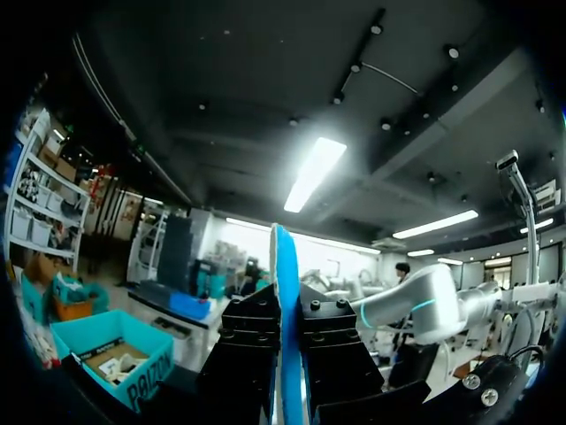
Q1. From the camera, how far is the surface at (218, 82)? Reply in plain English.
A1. From the lens, the surface at (218, 82) is about 169 centimetres away.

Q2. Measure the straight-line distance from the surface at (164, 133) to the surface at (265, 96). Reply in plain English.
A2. Measured in 3D, the distance from the surface at (164, 133) to the surface at (265, 96) is 198 centimetres.

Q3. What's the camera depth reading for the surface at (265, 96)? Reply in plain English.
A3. The estimated depth of the surface at (265, 96) from the camera is 185 centimetres.

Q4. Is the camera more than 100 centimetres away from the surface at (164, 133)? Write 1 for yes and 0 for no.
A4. 1

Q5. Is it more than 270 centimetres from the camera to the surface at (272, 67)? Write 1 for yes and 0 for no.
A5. 0

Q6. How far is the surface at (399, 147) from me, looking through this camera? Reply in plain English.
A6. From the lens, the surface at (399, 147) is about 176 centimetres away.

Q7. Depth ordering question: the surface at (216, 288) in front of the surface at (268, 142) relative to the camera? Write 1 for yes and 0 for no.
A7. 1

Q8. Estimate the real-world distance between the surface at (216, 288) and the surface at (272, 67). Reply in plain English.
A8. The estimated distance from the surface at (272, 67) to the surface at (216, 288) is 238 centimetres.

